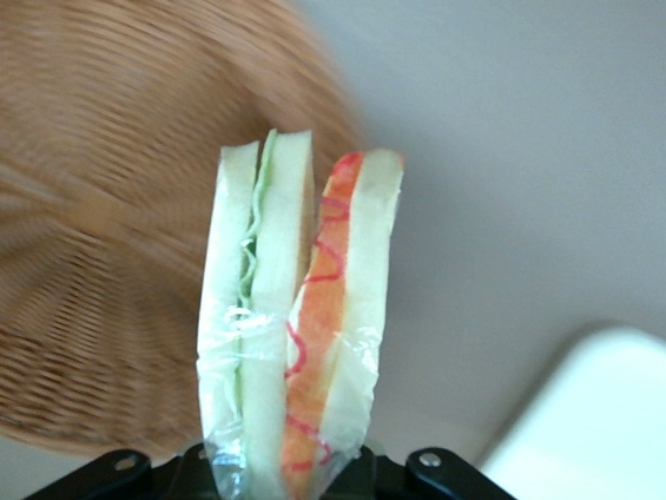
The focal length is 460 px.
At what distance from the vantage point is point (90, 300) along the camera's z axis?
0.928 ft

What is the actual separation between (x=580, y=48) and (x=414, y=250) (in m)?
0.13

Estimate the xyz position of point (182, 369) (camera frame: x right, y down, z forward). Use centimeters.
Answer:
(-9.7, 7.7, 28.9)

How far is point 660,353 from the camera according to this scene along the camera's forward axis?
0.30 meters

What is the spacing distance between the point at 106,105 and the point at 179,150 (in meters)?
0.04

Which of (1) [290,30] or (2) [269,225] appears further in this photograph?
(1) [290,30]

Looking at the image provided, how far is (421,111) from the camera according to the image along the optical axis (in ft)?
0.81

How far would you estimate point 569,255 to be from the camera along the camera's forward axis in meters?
0.28

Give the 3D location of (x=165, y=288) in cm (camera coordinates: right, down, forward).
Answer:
(-10.4, 2.4, 28.1)

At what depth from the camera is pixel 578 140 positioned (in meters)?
0.25

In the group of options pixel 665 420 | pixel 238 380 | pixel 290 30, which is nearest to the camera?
pixel 238 380

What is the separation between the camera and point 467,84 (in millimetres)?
242

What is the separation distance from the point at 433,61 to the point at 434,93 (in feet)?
0.05

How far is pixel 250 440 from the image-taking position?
0.10 meters

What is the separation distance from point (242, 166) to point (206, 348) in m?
0.04

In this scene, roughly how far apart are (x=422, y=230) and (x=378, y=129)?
2.53 inches

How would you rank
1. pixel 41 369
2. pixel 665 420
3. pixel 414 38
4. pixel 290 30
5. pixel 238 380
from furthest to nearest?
1. pixel 665 420
2. pixel 41 369
3. pixel 414 38
4. pixel 290 30
5. pixel 238 380

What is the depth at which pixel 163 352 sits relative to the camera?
292mm

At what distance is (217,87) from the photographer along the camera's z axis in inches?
9.38

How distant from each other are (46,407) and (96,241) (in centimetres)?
11.1

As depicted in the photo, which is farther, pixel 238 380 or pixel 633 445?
pixel 633 445

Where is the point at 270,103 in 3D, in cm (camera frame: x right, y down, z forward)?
(-3.1, -7.2, 22.7)

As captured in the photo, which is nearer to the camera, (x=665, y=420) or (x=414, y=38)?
(x=414, y=38)
